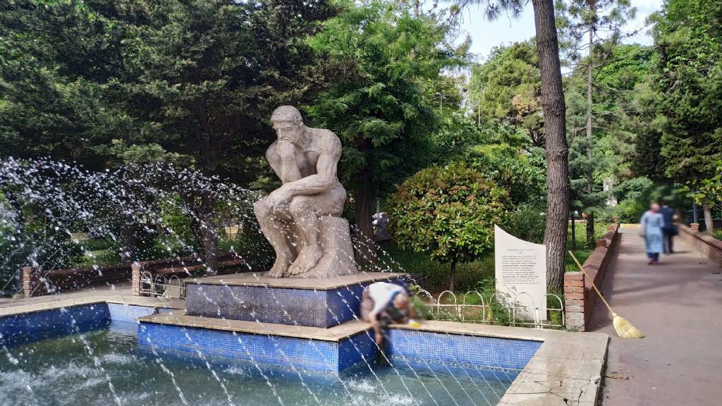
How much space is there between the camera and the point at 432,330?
668cm

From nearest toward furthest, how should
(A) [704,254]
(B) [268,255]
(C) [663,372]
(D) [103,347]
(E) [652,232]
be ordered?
1. (E) [652,232]
2. (A) [704,254]
3. (C) [663,372]
4. (D) [103,347]
5. (B) [268,255]

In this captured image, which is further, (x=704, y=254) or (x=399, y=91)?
(x=399, y=91)

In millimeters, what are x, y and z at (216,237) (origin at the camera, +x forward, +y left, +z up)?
(13031, 3667, -883)

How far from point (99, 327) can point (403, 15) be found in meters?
10.8

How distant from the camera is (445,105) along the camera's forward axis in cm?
1950

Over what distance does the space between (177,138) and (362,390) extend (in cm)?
811

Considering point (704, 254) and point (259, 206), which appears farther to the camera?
point (259, 206)

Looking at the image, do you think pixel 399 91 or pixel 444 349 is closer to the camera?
pixel 444 349

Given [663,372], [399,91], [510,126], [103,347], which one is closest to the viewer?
[663,372]

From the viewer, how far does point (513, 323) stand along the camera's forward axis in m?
7.12

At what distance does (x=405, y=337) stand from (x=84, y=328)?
5963mm

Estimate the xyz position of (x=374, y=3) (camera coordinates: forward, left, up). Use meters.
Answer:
(14.28, -0.36, 5.52)

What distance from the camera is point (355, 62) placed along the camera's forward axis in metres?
11.7

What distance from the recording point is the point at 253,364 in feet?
21.2

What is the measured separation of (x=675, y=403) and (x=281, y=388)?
3.69m

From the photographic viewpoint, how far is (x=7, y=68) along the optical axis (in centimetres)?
1070

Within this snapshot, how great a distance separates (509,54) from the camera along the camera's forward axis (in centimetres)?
3362

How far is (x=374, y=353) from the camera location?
22.1 ft

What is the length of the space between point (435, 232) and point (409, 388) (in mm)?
4309

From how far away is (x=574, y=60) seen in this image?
5.14 ft

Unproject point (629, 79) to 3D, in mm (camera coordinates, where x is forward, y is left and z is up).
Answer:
(1301, -678, 313)

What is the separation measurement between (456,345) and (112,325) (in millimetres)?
6434
